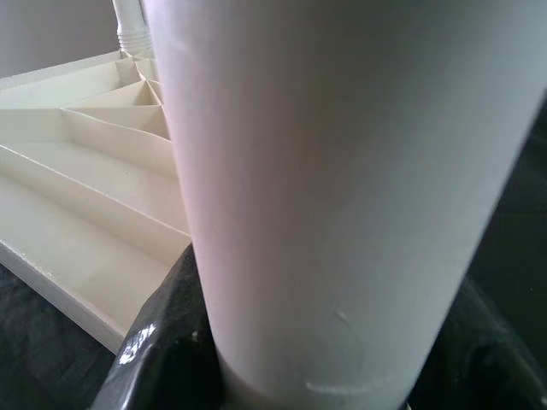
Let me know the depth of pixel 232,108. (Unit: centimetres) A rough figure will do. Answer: I'd estimate 5 cm.
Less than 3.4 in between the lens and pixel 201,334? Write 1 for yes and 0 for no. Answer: 1
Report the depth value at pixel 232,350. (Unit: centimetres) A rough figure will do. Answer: Maybe 6 cm.
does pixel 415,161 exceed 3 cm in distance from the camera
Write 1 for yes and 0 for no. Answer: 1
